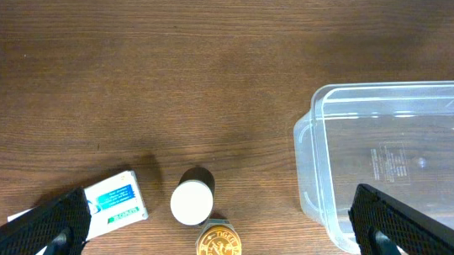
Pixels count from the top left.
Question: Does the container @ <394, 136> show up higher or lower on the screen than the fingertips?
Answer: higher

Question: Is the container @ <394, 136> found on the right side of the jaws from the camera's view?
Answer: yes

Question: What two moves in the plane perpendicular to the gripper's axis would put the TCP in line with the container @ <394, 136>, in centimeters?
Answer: 20.7 right / 10.6 down

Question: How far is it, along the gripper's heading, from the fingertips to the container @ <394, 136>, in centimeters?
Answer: 20.5

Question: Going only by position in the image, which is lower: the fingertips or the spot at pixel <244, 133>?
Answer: the fingertips

